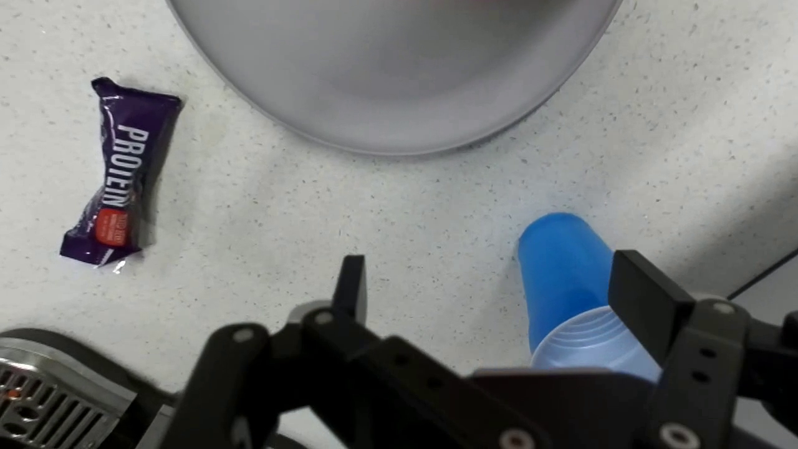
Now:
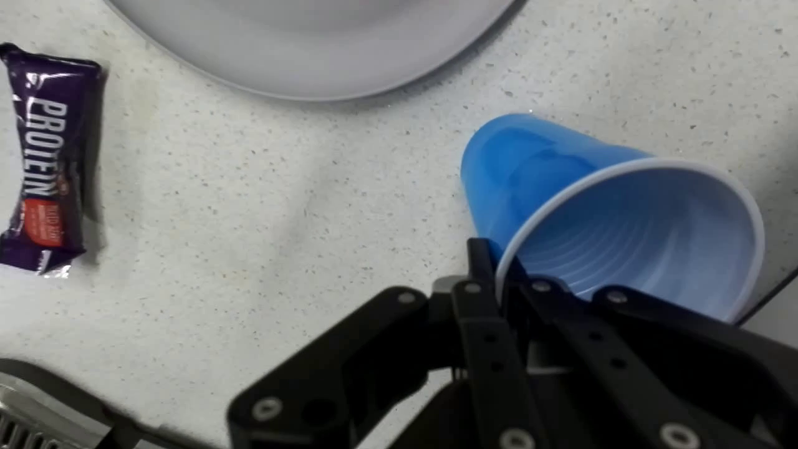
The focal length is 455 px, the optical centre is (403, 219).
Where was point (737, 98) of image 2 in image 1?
[691, 184]
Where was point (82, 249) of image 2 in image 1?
[138, 248]
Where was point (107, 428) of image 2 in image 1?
[134, 394]
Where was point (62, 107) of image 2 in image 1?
[144, 134]
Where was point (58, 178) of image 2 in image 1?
[130, 191]
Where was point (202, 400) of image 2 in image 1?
hidden
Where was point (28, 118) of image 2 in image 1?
[115, 143]
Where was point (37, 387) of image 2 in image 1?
[72, 357]
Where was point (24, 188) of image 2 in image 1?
[100, 199]
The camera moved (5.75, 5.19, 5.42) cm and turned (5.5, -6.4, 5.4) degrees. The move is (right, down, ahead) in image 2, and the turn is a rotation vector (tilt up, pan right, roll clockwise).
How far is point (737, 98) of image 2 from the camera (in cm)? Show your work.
Same point in image 1: (691, 184)
Lens distortion: small
Without the rotation = (691, 184) rotated by (-5.5, 6.4, -5.4) degrees = (763, 195)
Shift in y = 195 − 98 = 97 px
Pixels from centre = 195 − 219 = -24 px
Depth = (focal length × move down − pixels from centre × move ahead) ÷ shift = (455 × 5.19 − (-24) × 5.42) ÷ 97 = (2361.45 − (-130.08)) ÷ 97 = 2491.53 ÷ 97 = 25.7 cm
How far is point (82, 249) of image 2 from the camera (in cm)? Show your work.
Same point in image 1: (138, 248)
Lens distortion: small
Without the rotation = (138, 248) rotated by (-5.5, 6.4, -5.4) degrees = (205, 311)
Shift in x = 205 − 82 = 123 px
Pixels from centre = 205 − 403 = -198 px
Depth = (focal length × move right − pixels from centre × move ahead) ÷ shift = (455 × 5.75 − (-198) × 5.42) ÷ 123 = (2616.25 − (-1073.16)) ÷ 123 = 3689.41 ÷ 123 = 30.0 cm
